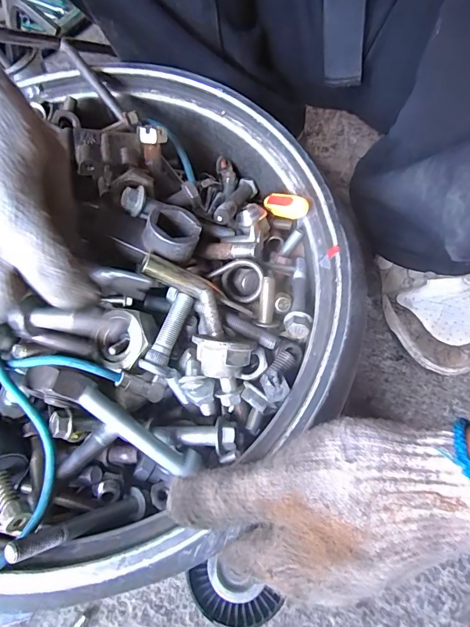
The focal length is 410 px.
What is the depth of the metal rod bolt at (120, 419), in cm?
23.7
